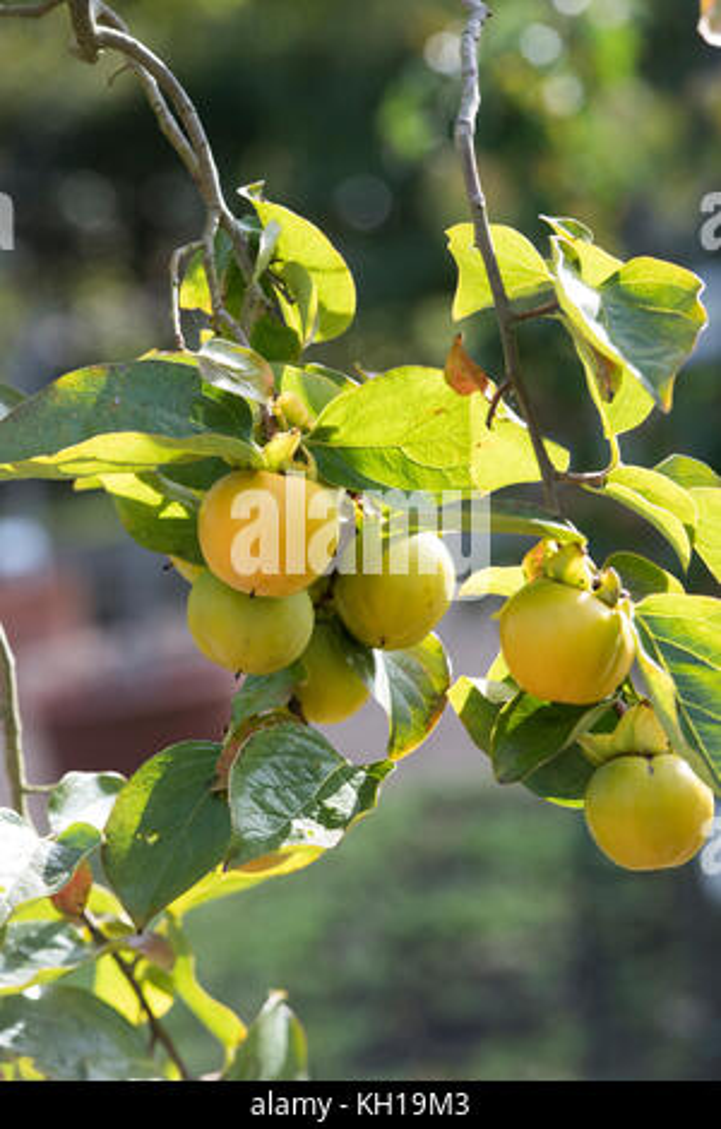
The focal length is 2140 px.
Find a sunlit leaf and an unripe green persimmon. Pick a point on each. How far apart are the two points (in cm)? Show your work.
Sunlit leaf: at (167, 829), depth ≈ 90.2 cm
Unripe green persimmon: at (565, 642), depth ≈ 81.6 cm
Offset across the image ≈ 18.0 cm
Depth offset = 90.2 − 81.6 = 8.6 cm
Straight-line distance = √(offset across the image² + depth offset²) = √(18.0² + 8.6²) = 19.9 cm
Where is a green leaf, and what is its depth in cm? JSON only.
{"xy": [421, 438], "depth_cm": 84.2}
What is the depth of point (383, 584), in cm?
85.6
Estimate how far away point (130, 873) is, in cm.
90.0
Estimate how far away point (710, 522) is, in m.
0.876
